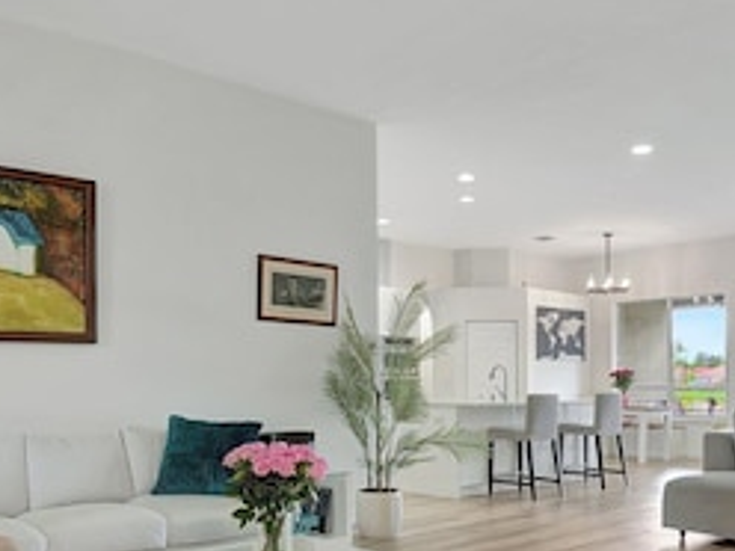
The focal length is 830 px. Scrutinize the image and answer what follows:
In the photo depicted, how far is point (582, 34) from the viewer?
4.54m

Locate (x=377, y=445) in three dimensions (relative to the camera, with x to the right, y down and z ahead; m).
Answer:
(0.08, 1.23, 5.78)

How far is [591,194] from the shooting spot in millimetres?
8172

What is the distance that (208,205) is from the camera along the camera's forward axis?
5.17 meters

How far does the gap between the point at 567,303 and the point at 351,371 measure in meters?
5.93

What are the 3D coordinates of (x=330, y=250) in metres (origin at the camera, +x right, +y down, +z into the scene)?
(-0.24, -0.14, 5.74)

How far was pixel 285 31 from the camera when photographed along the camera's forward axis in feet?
15.1

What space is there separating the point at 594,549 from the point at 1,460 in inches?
138

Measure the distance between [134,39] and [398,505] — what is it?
333 cm

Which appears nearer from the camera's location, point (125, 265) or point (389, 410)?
point (125, 265)

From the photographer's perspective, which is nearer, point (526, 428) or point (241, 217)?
point (241, 217)

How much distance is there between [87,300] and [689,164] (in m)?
5.06

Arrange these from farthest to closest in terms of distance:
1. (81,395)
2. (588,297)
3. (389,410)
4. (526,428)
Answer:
(588,297) > (526,428) > (389,410) > (81,395)

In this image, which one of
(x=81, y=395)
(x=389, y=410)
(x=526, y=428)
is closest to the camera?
(x=81, y=395)

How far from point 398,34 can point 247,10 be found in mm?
797

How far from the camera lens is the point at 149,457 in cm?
447

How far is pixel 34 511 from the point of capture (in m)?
3.85

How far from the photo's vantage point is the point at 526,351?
996cm

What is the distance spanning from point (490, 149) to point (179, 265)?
9.33 ft

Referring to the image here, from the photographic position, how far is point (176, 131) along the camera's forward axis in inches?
201

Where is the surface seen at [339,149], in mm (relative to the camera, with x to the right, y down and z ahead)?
(-182, -828, 5909)

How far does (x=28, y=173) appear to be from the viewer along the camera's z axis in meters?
4.46

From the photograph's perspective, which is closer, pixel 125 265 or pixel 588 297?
pixel 125 265
